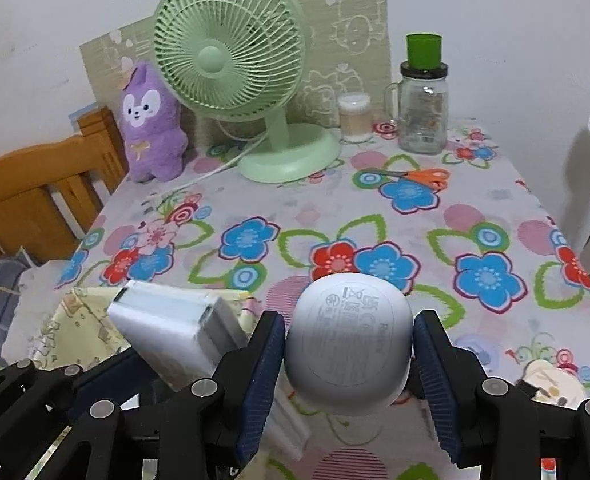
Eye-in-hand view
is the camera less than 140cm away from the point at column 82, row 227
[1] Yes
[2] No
[1] Yes
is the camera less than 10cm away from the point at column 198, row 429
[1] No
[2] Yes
[2] Yes
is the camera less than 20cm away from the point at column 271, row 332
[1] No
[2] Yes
[2] Yes
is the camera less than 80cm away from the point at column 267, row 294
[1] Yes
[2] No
[1] Yes
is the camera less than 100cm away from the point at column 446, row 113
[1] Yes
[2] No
[1] Yes
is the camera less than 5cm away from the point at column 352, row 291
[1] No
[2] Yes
[1] No
